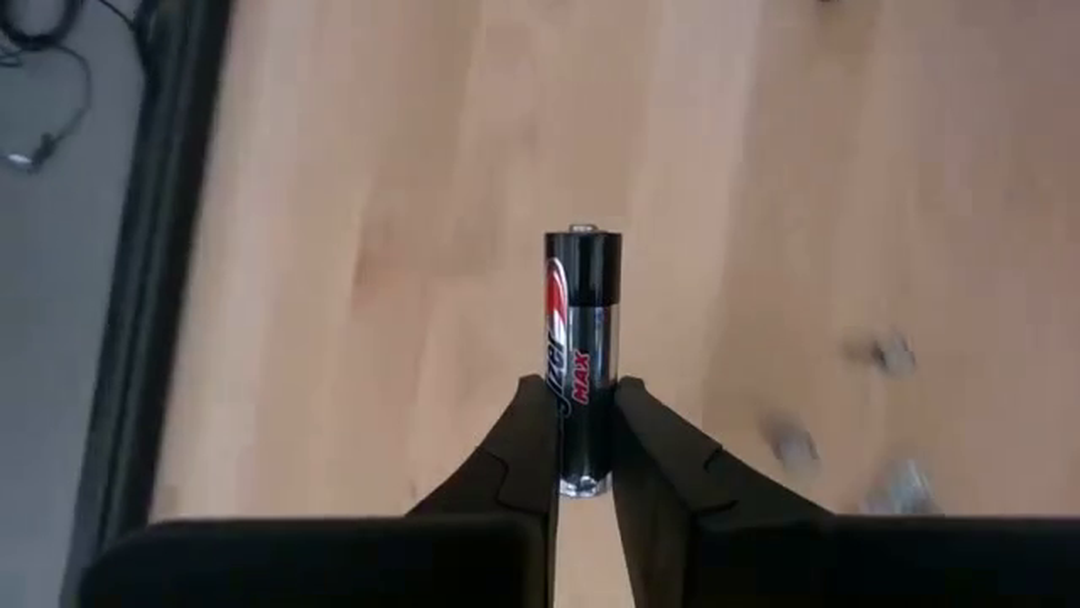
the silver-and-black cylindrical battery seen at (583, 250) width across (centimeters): 1.2
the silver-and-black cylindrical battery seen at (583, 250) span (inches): 1.8
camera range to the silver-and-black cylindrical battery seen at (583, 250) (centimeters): 8.6
